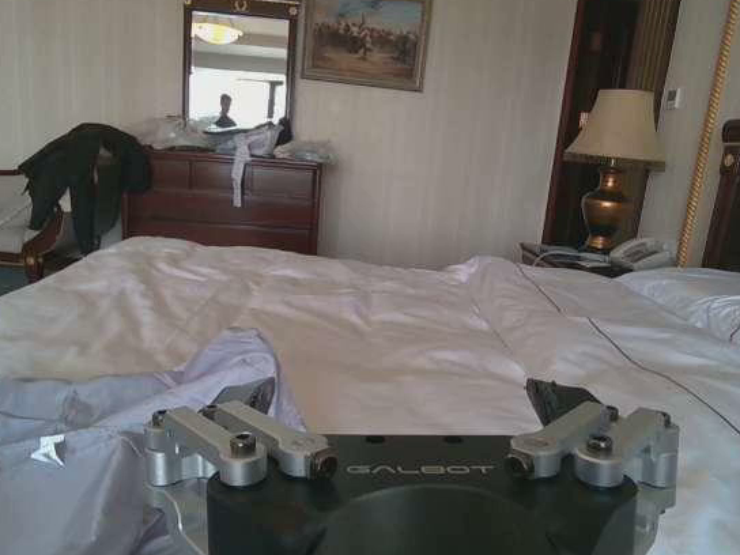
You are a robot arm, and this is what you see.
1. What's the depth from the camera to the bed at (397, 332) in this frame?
110cm.
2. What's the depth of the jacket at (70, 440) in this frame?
55cm.
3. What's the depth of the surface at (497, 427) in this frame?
73cm.
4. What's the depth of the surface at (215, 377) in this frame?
58cm.
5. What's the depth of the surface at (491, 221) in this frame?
377cm.
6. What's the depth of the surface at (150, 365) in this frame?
83cm.
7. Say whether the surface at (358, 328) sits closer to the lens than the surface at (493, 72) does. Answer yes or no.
Yes.
